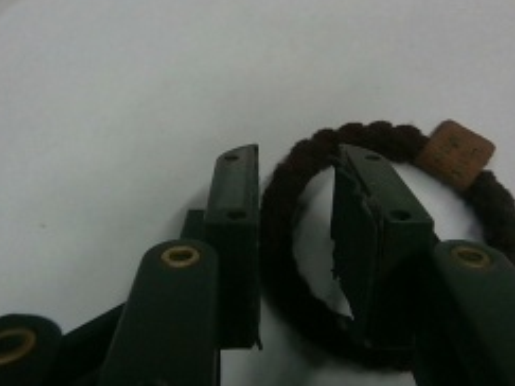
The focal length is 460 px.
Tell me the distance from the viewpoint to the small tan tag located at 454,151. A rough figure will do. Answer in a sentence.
The camera sees the small tan tag located at 454,151 at a depth of 11 cm.
